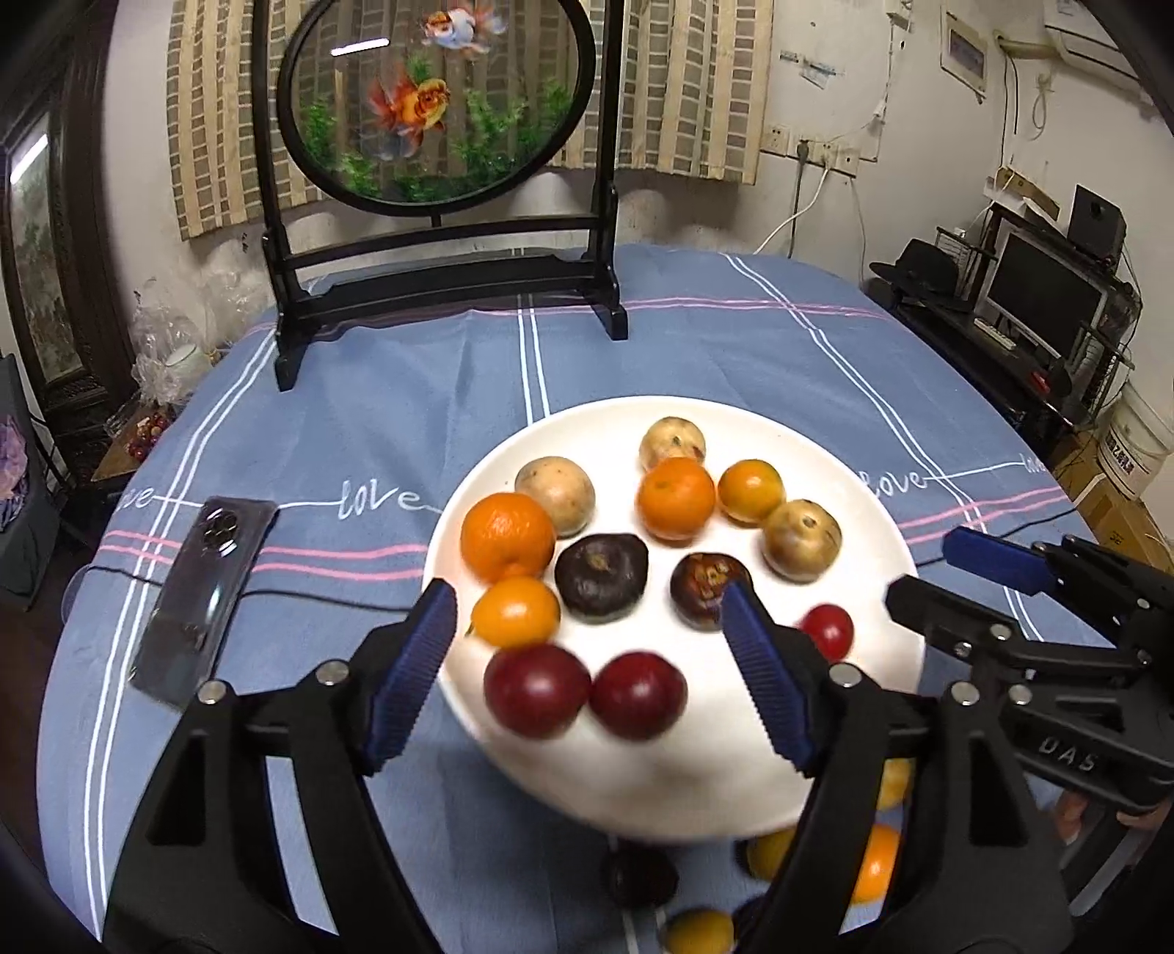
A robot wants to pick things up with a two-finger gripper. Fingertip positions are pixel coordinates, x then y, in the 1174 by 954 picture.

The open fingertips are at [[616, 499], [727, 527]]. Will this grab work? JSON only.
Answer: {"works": true}

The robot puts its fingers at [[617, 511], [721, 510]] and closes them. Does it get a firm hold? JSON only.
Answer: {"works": true}

